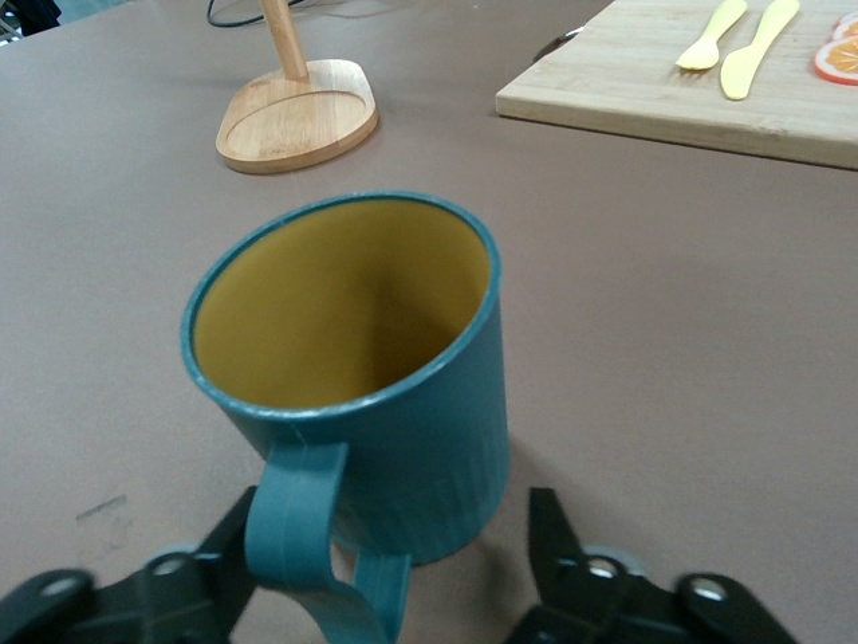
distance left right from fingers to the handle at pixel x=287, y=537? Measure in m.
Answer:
Left by 0.018 m
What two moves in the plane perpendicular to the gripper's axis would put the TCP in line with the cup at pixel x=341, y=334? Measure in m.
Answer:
Left by 0.022 m, up by 0.058 m
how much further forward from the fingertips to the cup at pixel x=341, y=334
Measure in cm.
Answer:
2.5 cm
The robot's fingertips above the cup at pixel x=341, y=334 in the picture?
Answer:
No
